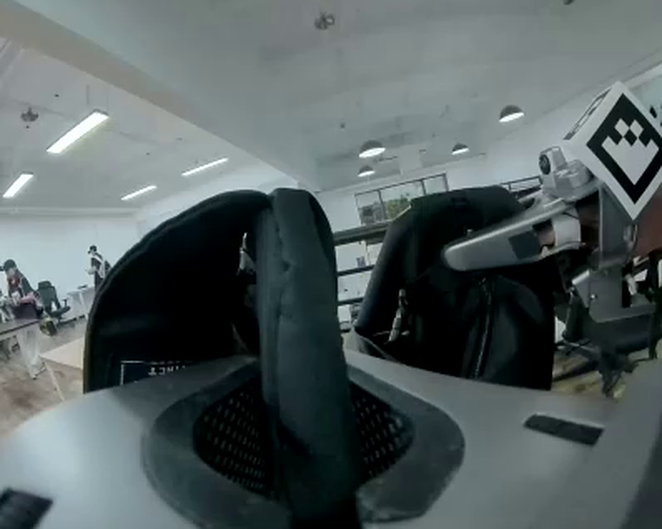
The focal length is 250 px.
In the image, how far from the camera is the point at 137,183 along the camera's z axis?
5.380 m

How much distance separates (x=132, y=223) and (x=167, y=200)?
1405mm

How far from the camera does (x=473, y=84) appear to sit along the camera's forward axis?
4609 mm

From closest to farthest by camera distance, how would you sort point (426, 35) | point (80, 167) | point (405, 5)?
point (405, 5) < point (426, 35) < point (80, 167)

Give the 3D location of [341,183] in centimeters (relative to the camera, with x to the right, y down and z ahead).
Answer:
(35.3, -241.5, 726.7)

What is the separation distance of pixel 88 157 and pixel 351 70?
226.87 inches

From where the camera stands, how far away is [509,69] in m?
3.988

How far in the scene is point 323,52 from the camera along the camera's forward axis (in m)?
3.061

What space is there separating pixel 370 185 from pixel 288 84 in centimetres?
420.0

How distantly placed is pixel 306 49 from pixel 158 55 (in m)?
2.800

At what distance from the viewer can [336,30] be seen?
2621 mm

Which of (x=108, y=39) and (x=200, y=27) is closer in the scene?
(x=108, y=39)

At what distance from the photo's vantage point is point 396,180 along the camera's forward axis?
727.8cm

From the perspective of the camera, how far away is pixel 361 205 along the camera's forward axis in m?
7.312

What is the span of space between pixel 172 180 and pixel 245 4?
5.393 m

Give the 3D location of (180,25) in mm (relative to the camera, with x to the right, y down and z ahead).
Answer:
(-1124, -1794, 1173)

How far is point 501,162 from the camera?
6.970 m

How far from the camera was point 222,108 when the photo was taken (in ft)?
6.082

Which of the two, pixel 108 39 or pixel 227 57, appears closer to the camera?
pixel 108 39

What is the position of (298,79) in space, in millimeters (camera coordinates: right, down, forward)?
(-518, -3260, 3652)

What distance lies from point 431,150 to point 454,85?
2441mm

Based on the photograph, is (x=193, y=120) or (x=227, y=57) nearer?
(x=193, y=120)

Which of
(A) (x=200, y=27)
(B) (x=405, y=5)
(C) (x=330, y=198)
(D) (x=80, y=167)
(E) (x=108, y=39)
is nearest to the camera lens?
(E) (x=108, y=39)
